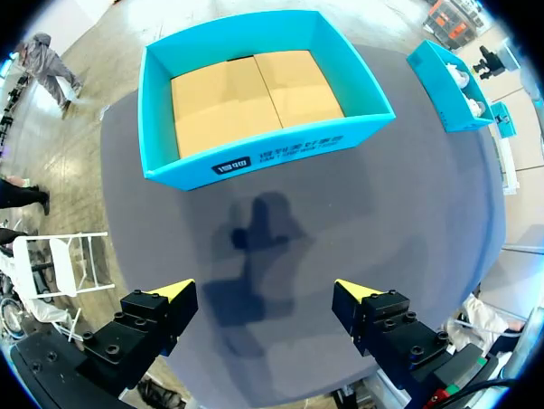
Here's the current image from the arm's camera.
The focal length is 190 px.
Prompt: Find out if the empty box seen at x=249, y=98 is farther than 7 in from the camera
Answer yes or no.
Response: yes

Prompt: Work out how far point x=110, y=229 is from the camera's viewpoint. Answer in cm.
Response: About 32.5 cm from the camera.

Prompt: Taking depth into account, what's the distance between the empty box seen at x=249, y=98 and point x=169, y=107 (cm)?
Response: The distance is about 17.3 cm.

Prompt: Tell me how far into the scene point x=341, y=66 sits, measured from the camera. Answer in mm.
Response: Somewhere near 289 mm.

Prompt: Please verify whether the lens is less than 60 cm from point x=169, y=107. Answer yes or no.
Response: yes

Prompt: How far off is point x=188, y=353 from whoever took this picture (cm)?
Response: Maybe 32.3 cm.

